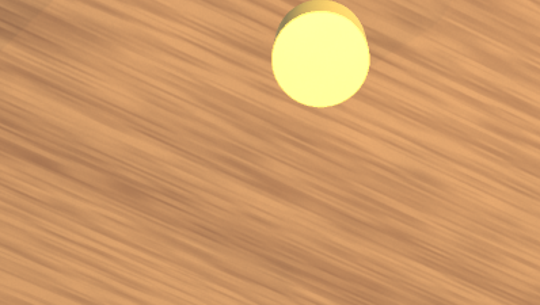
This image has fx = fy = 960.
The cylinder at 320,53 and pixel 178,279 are twelve centimetres apart.
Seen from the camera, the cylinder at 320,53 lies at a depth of thirty-two centimetres.
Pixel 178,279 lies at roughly thirty-eight centimetres from the camera.
